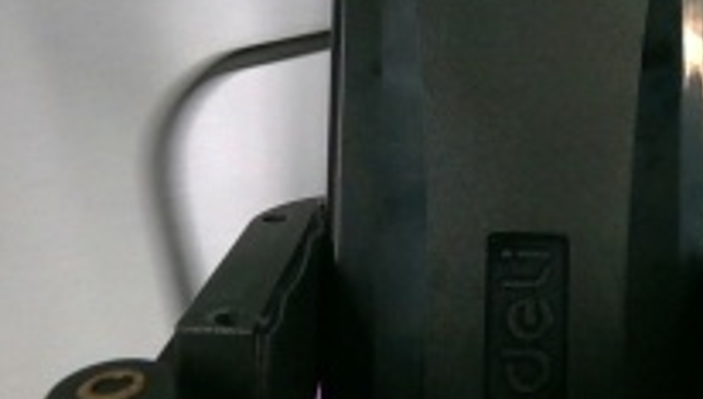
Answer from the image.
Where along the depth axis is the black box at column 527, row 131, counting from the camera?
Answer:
Approximately 7.8 centimeters.
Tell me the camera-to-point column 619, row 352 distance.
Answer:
Approximately 7.5 centimeters.
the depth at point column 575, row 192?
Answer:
Approximately 7.7 centimeters.
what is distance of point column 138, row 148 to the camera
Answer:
Approximately 12.5 centimeters.
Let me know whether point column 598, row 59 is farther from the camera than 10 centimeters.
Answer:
No.
